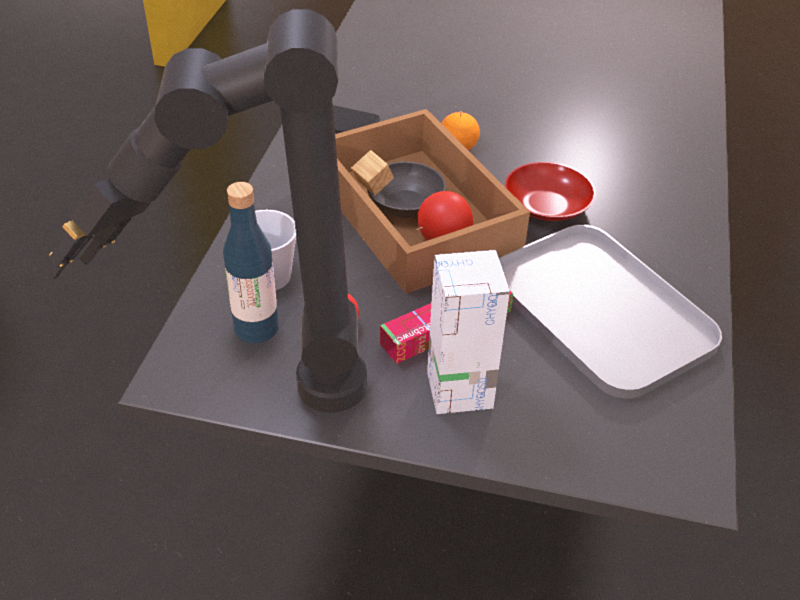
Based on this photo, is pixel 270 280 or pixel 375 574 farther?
pixel 375 574

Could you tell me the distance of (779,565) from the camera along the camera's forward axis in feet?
6.212

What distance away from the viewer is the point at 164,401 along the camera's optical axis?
1176 millimetres

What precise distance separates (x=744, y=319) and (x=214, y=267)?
1.550 metres

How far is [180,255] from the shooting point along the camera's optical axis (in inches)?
99.59

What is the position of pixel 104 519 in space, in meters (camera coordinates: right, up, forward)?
(-0.606, -0.450, 1.936)

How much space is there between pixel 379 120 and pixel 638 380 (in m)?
0.684

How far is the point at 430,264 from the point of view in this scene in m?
1.313

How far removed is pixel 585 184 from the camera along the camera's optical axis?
1482 millimetres

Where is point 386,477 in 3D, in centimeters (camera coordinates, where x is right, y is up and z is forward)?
(-2.9, -38.1, 202.6)

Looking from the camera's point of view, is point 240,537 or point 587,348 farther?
point 240,537

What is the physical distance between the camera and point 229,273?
117.8 cm

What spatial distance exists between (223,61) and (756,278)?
1.987 metres

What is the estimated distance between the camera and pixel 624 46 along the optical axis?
1849mm

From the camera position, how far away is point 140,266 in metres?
2.495

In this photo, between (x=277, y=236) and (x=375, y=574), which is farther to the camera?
(x=375, y=574)

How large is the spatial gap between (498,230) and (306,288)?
0.384m

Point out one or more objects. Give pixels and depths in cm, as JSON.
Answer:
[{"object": "box", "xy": [466, 330], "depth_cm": 107.3}, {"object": "bowl", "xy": [408, 189], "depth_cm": 148.8}]
